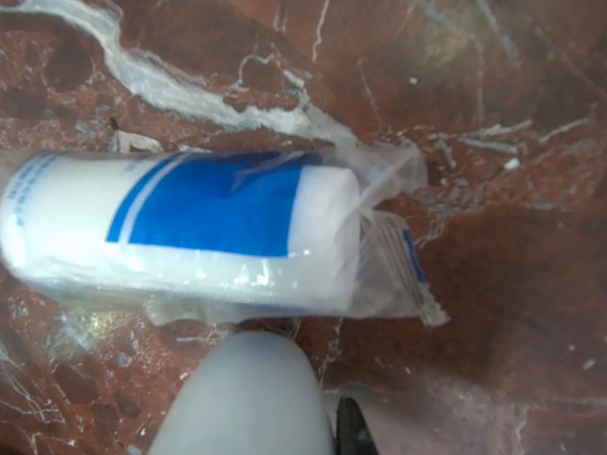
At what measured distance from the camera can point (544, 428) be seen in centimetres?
9.4

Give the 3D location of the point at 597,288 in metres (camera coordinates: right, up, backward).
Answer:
(0.068, -0.013, -0.082)

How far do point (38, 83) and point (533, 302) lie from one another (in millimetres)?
150

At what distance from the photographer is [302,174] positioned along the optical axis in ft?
0.23

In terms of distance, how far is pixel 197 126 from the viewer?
0.10m

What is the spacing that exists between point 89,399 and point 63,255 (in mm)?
83

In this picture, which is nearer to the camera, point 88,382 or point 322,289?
point 322,289

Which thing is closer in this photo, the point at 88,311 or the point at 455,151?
the point at 455,151

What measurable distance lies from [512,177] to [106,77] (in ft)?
0.36

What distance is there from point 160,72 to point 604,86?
0.347 feet

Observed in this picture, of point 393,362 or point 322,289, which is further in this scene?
point 393,362

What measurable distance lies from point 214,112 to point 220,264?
45 mm

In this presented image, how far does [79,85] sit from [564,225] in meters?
0.13

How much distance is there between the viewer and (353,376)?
10.6cm

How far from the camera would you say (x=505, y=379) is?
9.4 cm

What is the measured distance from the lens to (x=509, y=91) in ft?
0.25

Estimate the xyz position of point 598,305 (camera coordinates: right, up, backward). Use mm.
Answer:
(69, -17, -83)

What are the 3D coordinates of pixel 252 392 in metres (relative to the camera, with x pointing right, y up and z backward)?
(-0.011, -0.033, -0.080)

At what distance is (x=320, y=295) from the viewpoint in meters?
0.07

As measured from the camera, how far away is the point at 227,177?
76 millimetres

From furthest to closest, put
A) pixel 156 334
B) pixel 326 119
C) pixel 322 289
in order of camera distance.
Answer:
pixel 156 334 → pixel 326 119 → pixel 322 289

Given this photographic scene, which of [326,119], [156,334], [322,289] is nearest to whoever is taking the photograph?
[322,289]

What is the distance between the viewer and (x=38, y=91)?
0.361ft
